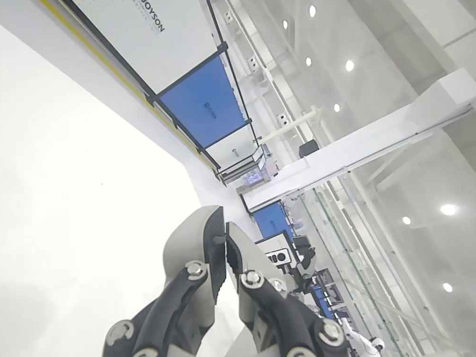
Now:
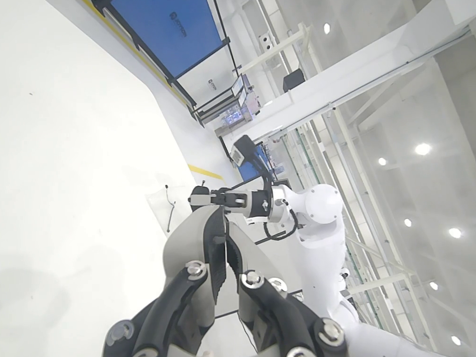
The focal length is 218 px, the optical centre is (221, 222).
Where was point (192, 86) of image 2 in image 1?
[218, 154]
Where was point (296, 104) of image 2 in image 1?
[312, 168]
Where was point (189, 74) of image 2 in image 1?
[216, 145]
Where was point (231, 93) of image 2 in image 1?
[252, 159]
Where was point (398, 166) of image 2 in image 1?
[424, 226]
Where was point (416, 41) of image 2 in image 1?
[423, 114]
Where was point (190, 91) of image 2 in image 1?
[216, 157]
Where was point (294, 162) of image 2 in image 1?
[312, 218]
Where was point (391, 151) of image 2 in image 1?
[414, 211]
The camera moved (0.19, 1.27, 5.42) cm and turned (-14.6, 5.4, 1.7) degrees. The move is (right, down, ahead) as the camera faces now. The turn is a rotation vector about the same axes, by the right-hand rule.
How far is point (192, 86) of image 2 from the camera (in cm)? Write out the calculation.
Same point in image 1: (218, 154)
Lens distortion: small
Without the rotation = (218, 154) rotated by (14.6, -5.4, -1.7) degrees = (192, 86)
Shift in x = 192 − 192 = 0 px, too small to triangulate
Depth by eye ≈ 325.4 cm
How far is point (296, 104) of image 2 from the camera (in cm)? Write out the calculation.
Same point in image 1: (312, 168)
Lens distortion: small
Without the rotation = (312, 168) rotated by (14.6, -5.4, -1.7) degrees = (294, 104)
Shift in x = 294 − 296 = -2 px, too small to triangulate
Depth by eye ≈ 281.4 cm
